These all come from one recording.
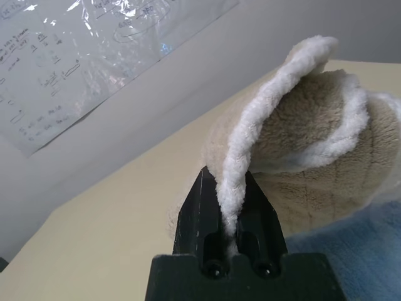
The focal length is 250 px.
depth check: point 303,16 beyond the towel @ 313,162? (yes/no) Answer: Yes.
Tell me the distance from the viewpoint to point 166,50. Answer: About 893 millimetres.
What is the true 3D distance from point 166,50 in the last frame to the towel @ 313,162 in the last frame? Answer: About 873 millimetres.
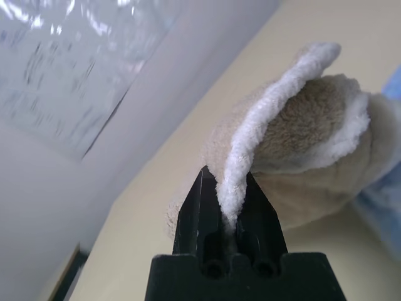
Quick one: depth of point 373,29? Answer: About 345 millimetres.
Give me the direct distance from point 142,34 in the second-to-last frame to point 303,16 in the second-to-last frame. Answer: About 583 millimetres.
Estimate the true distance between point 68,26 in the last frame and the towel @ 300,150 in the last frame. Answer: About 1242 millimetres.
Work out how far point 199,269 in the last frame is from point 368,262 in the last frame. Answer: About 168 millimetres.
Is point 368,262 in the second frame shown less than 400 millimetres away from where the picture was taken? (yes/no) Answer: Yes.
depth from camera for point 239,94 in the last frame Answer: About 668 millimetres.
